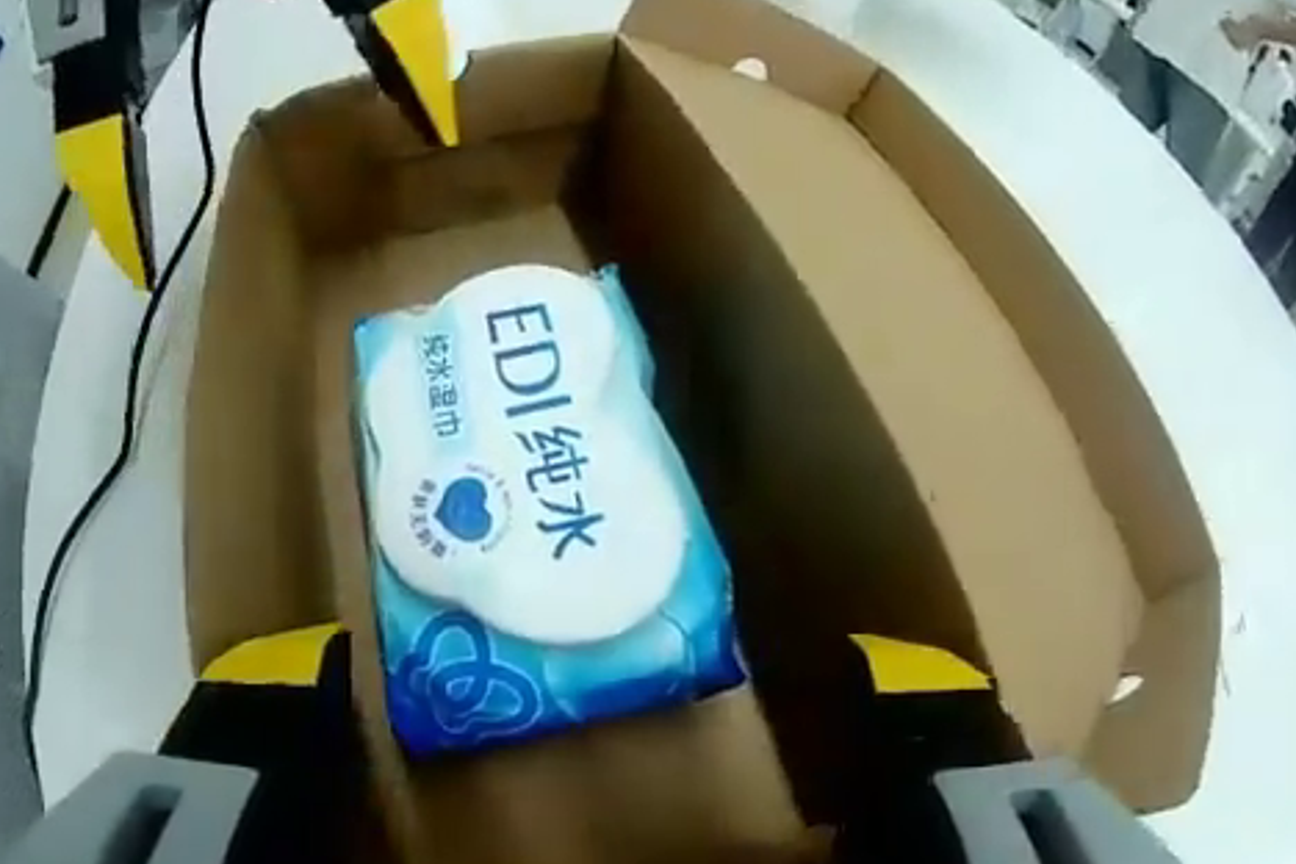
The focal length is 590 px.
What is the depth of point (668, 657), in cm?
12.5
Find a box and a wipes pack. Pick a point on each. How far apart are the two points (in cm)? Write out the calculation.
Box: pixel (923, 438), depth ≈ 11.8 cm
Wipes pack: pixel (546, 555), depth ≈ 12.8 cm
Gap across the image ≈ 9.1 cm
Depth gap = 12.8 - 11.8 = 1.0 cm
Straight-line distance = √(gap across the image² + depth gap²) = √(9.1² + 1.0²) = 9.2 cm
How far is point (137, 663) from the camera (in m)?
0.16
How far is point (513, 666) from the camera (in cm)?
12.1
